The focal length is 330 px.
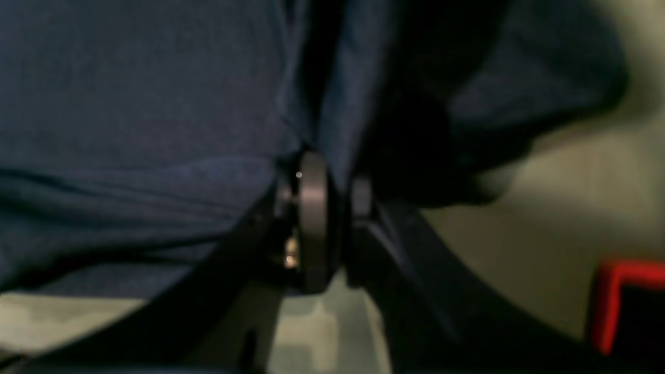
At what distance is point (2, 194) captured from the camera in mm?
154

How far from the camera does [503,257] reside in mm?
132

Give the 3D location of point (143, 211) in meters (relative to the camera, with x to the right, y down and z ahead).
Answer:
(-0.083, 0.011, 0.143)

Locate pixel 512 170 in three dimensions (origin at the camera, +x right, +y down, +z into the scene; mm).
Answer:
(69, -6, 126)

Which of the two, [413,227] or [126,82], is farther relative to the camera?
[126,82]

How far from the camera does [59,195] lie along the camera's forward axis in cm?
15.0

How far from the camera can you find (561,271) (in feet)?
0.42

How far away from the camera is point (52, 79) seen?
148 mm

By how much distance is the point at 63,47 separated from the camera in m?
0.15

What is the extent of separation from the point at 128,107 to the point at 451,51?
137 millimetres

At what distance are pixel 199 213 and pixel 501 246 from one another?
12.5 cm

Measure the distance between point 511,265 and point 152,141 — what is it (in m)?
0.16

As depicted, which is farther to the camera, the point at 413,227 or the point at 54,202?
the point at 54,202

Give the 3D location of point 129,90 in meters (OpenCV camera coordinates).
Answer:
(-0.089, -0.043, 0.146)

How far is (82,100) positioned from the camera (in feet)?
0.48

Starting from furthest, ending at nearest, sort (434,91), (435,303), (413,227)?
(434,91) > (413,227) > (435,303)

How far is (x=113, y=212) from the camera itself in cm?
14.6

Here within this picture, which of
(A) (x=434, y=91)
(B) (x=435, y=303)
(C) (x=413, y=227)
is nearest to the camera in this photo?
(B) (x=435, y=303)

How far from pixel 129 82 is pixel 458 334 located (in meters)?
0.16

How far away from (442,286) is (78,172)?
16.3 centimetres

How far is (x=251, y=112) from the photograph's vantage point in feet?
0.46

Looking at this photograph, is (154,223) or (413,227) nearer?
(413,227)
